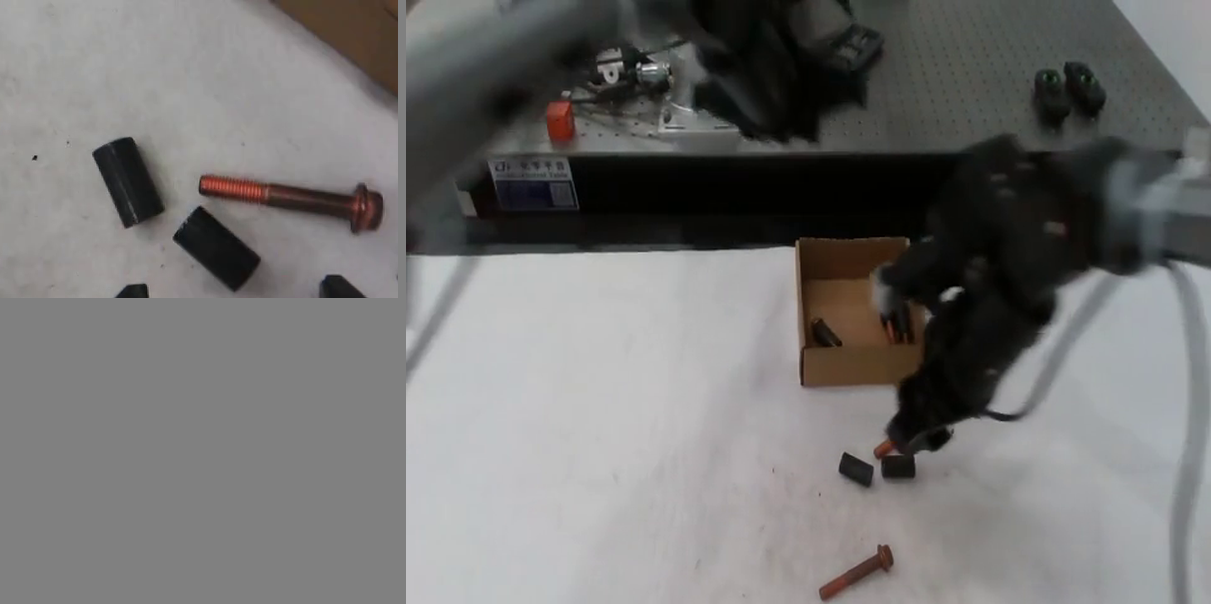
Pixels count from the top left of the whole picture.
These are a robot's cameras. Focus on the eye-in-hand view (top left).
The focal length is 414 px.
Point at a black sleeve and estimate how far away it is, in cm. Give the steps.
Location: (127, 181)
Edge pixels: (111, 142), (146, 219)
Size in pixels = sqrt((146 - 111)^2 + (219 - 142)^2) = 85 px
Physical size: about 3.1 cm
Distance = focal length * physical size / size in pixels = 414 * 3.1 / 85 = 15.1 cm
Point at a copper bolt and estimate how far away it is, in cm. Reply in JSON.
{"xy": [291, 197], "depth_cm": 15.9}
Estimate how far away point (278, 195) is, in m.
0.16
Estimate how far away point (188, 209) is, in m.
0.17
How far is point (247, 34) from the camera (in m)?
0.16
